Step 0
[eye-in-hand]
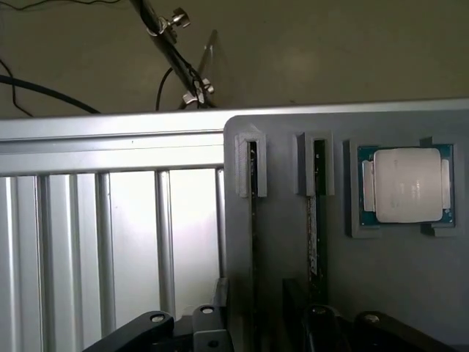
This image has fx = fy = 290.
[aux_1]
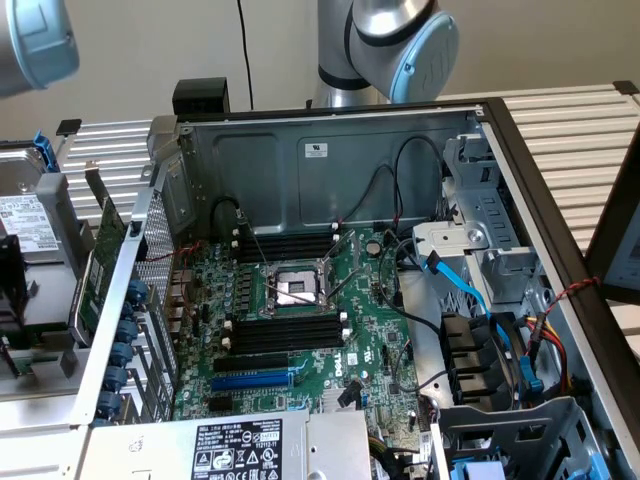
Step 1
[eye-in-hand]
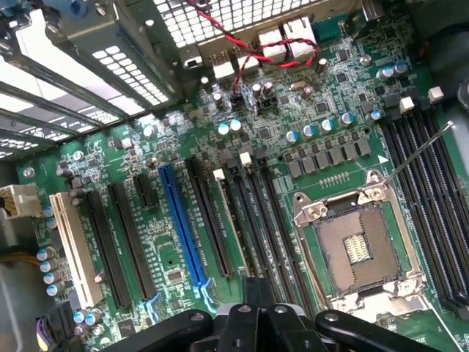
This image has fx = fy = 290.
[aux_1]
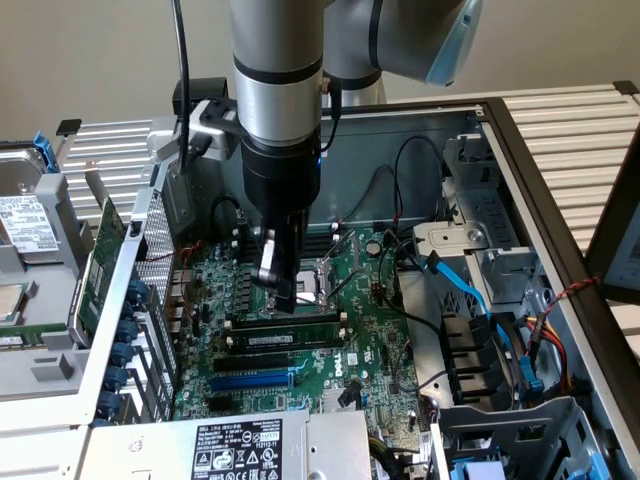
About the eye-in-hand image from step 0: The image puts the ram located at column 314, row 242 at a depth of 16.7 centimetres.
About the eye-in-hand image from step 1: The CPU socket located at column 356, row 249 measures 7.8 centimetres across.
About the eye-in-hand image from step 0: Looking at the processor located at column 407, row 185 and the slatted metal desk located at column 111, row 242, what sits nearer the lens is the processor.
